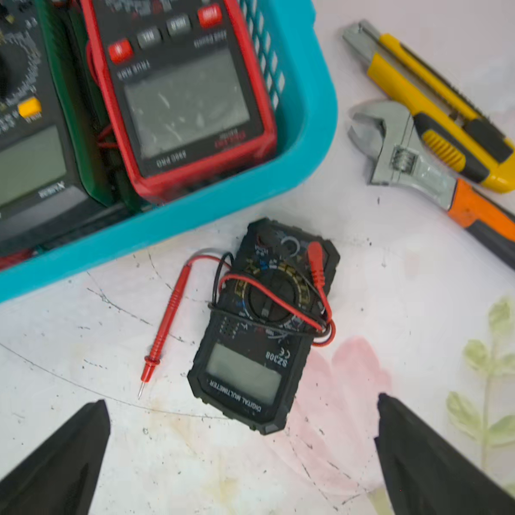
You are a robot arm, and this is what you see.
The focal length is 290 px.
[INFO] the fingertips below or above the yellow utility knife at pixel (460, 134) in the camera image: Below
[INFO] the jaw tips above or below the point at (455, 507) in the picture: Above
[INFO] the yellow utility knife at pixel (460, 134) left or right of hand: Right
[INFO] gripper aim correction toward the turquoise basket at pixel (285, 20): Right by 2 centimetres; up by 12 centimetres
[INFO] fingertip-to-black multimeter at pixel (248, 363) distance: 9 centimetres
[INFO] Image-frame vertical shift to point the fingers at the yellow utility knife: Up
